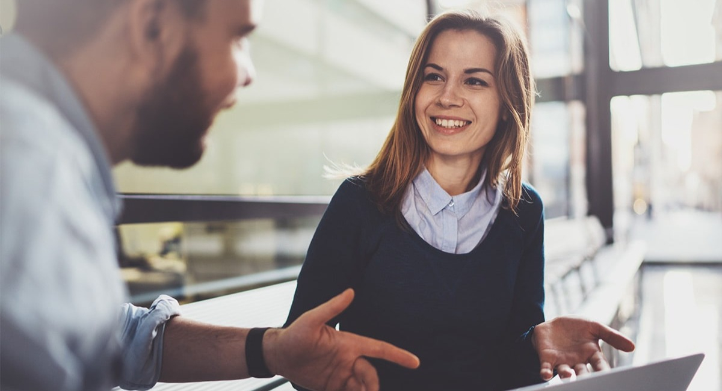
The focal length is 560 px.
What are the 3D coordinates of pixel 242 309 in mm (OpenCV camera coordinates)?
(-344, 332, 1629)

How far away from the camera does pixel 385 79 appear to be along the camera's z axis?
12.6ft

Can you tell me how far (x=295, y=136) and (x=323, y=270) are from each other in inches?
87.7

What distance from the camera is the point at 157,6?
45cm

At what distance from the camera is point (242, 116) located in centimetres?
292

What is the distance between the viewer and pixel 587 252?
16.2ft

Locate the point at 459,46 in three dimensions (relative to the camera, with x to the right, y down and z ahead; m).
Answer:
(0.22, -0.33, 1.24)

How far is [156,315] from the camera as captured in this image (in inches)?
32.9

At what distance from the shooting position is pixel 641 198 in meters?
31.4

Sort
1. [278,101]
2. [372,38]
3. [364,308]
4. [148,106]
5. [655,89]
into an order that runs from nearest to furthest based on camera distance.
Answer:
[148,106] < [364,308] < [278,101] < [372,38] < [655,89]

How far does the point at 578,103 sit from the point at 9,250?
27.9 feet

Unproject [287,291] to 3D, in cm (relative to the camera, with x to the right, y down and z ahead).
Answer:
(-26, 34, 197)

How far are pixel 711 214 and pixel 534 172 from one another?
30.9 meters

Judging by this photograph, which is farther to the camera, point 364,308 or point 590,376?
point 364,308

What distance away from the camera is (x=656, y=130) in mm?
37062

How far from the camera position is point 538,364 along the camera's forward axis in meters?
1.17

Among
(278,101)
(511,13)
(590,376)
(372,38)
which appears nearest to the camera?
(590,376)

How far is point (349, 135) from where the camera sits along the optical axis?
11.8 ft

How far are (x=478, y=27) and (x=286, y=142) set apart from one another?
206 centimetres

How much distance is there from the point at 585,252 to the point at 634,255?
126 centimetres

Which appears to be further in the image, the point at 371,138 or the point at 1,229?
the point at 371,138

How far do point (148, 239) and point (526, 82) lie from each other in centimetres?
226

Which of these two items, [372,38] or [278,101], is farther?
[372,38]
